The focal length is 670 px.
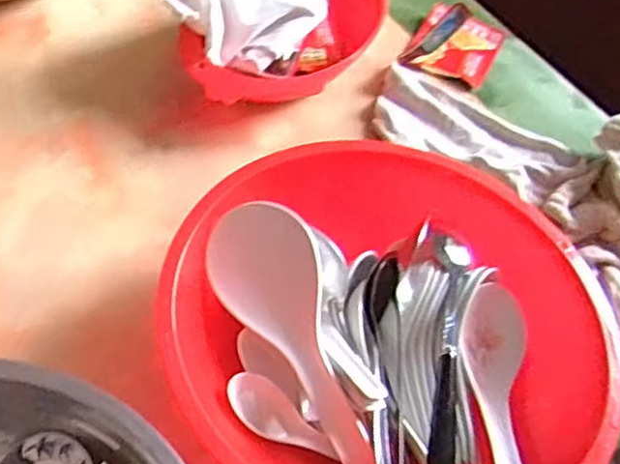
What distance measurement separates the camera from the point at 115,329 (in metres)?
0.425

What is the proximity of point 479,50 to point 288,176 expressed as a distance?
0.212 meters

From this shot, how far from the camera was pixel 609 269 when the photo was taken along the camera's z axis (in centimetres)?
51.3

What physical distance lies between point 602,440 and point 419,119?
0.967ft

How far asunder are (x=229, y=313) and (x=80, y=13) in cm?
36.5

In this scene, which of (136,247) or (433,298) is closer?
(433,298)

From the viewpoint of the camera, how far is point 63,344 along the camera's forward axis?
1.355 ft

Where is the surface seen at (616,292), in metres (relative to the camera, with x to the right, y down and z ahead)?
(0.201, 0.042, 0.496)

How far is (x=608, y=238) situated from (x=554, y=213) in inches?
1.52

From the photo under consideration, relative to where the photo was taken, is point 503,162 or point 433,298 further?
point 503,162

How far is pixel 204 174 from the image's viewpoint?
1.700ft

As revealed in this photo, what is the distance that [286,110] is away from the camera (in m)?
0.568

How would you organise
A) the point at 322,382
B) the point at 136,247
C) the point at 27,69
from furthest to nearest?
the point at 27,69
the point at 136,247
the point at 322,382

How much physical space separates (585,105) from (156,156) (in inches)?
14.27

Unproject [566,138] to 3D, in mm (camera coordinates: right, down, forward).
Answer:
(201, -73, 599)

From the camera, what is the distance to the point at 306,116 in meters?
0.570

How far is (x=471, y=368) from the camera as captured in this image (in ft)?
1.381

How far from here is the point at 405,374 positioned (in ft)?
1.358

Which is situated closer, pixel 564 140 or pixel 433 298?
pixel 433 298

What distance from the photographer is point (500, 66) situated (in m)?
0.639

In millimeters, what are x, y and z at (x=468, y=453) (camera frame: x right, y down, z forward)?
(86, 124, 388)

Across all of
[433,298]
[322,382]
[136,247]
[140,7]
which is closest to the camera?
[322,382]

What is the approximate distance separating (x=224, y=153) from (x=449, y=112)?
189mm
